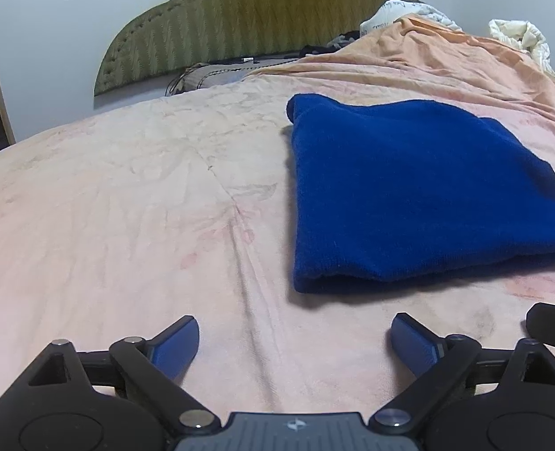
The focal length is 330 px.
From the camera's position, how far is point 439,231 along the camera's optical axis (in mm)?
165

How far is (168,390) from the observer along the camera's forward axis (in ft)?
0.229

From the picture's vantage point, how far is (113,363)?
8.5 centimetres

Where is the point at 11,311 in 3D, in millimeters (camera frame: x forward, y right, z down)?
(168, -183, 56)

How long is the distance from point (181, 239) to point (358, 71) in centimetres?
51.1

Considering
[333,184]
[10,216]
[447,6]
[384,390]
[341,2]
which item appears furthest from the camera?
[447,6]

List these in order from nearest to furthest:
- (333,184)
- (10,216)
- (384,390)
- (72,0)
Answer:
(384,390) → (333,184) → (10,216) → (72,0)

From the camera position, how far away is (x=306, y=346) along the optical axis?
143mm

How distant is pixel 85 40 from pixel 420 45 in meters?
1.270

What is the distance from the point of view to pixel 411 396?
64 millimetres

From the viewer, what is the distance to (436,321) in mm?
145

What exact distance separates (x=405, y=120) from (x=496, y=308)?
216 millimetres

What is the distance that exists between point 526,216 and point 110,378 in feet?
0.760

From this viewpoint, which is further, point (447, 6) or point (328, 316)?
point (447, 6)

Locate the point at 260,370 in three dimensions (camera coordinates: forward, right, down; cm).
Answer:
(13.4, -0.8, 6.2)

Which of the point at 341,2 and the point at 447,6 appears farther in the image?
the point at 447,6

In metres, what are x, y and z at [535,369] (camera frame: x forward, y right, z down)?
(0.069, 0.075, 0.041)

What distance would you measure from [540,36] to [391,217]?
916 mm

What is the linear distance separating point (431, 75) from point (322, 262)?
0.578 metres

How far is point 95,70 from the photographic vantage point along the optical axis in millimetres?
1160

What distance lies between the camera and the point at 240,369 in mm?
135

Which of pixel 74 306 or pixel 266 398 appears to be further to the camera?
pixel 74 306

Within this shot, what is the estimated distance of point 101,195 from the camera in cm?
29.4
